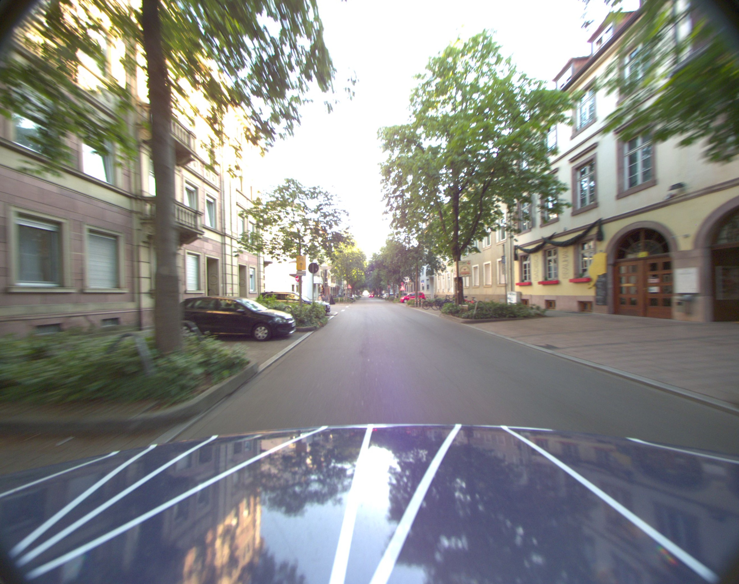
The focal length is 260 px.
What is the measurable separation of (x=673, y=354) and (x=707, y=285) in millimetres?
5422

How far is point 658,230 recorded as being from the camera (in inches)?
385

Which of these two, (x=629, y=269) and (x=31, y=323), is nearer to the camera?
(x=31, y=323)

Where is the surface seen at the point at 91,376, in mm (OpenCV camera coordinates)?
(-3795, 1111, 3524)

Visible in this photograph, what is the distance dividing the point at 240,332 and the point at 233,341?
3.81 ft

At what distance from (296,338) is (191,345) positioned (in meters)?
4.97

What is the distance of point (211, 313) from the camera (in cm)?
950

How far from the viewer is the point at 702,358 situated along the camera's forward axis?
5428 millimetres

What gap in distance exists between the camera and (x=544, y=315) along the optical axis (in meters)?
13.5

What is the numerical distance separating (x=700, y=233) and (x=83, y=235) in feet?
64.9

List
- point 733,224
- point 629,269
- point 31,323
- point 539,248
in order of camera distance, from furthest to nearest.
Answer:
point 539,248, point 629,269, point 733,224, point 31,323

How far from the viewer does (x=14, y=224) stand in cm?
658

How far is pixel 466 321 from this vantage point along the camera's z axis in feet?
40.9

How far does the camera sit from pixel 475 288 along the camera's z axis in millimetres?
26057

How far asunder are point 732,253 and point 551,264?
7.39 m

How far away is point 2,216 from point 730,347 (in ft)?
57.2

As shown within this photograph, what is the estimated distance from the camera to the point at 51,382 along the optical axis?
350 cm

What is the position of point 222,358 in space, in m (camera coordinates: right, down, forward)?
(-2.47, 1.06, 4.32)

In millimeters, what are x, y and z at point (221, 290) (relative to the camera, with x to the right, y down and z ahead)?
(-9041, -264, 15661)

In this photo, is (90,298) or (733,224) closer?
(90,298)

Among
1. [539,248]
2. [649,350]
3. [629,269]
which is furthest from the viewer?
[539,248]

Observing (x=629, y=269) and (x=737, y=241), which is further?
(x=629, y=269)

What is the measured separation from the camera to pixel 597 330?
897 cm
